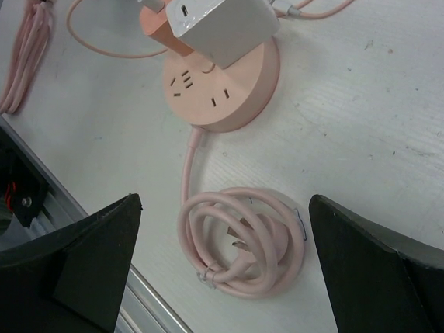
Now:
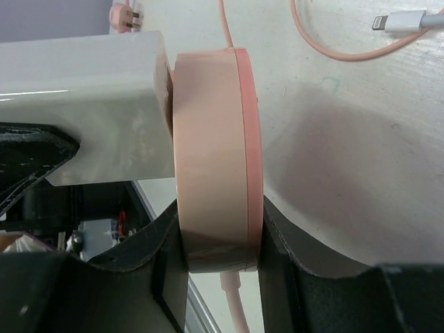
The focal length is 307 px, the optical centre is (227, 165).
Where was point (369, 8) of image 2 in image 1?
hidden
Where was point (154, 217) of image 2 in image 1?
[57, 182]
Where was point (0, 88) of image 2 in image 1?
out of view
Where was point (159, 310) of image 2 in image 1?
on the gripper
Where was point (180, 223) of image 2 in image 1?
on the gripper
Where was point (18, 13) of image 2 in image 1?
out of view
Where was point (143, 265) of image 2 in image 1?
on the gripper
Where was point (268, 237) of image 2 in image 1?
on the gripper
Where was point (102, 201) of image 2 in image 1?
out of view
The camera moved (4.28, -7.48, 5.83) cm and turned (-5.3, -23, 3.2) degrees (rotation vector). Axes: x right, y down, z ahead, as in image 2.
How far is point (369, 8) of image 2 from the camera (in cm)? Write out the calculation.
Match in image 1: hidden, so can't triangulate
Depth by eye ≈ 15.4 cm
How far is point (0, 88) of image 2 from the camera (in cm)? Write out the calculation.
Match in image 1: out of view, so can't triangulate
Depth by eye ≈ 8.7 cm
